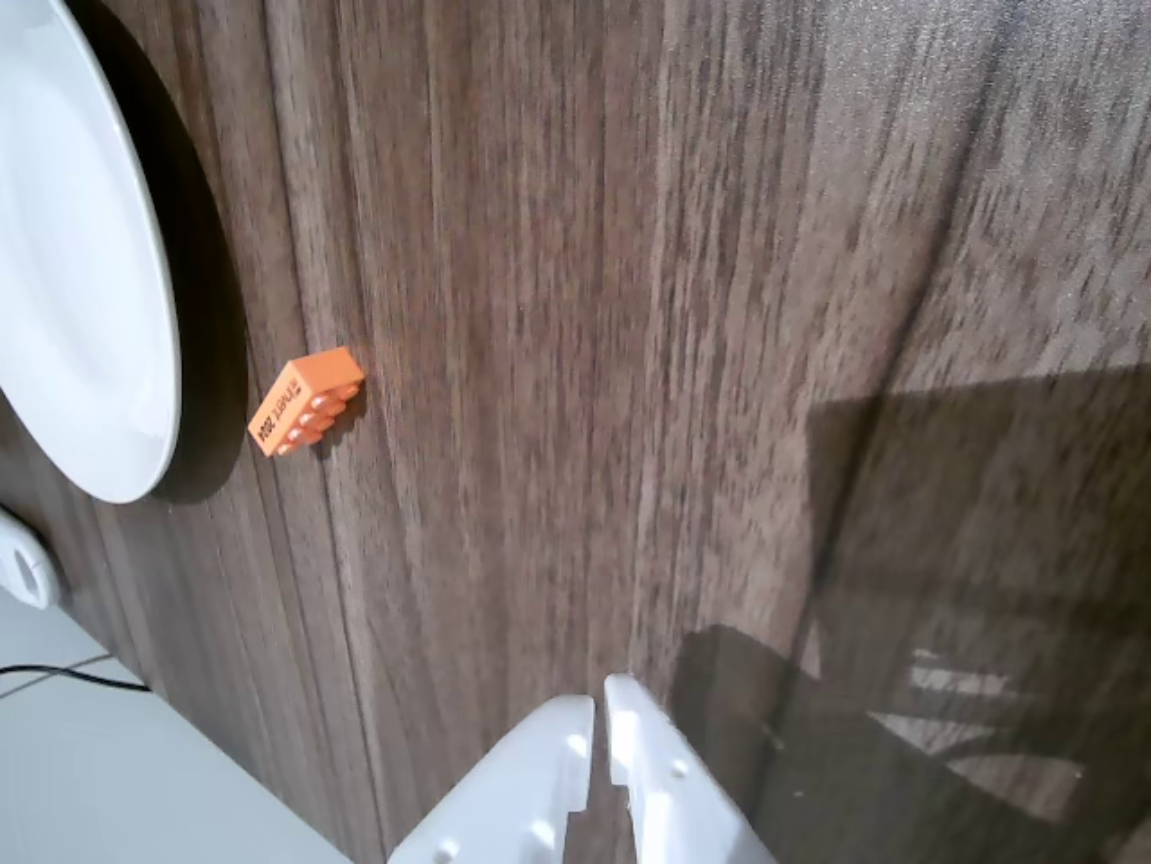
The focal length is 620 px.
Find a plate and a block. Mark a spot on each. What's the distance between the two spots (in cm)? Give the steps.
Plate: pixel (90, 342), depth ≈ 25.2 cm
Block: pixel (313, 387), depth ≈ 15.9 cm
Difference across the image ≈ 12.5 cm
Depth difference = 25.2 − 15.9 = 9.3 cm
Total distance = √(difference across the image² + depth difference²) = √(12.5² + 9.3²) = 15.6 cm
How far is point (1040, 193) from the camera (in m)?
0.080
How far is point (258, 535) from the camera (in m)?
0.243
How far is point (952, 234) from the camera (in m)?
0.087
